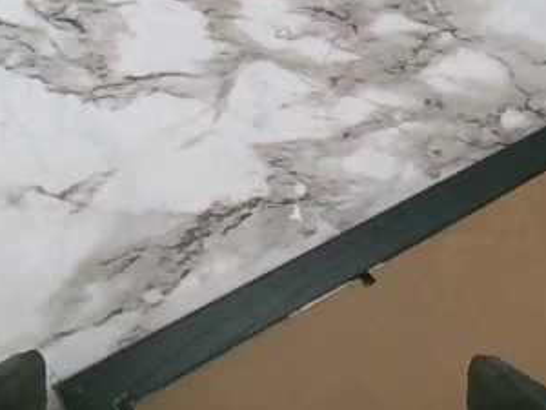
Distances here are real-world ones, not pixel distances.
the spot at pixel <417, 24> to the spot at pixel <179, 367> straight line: 17.4 centimetres
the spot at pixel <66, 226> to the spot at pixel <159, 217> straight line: 3.0 centimetres
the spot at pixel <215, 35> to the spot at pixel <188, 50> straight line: 1.3 centimetres
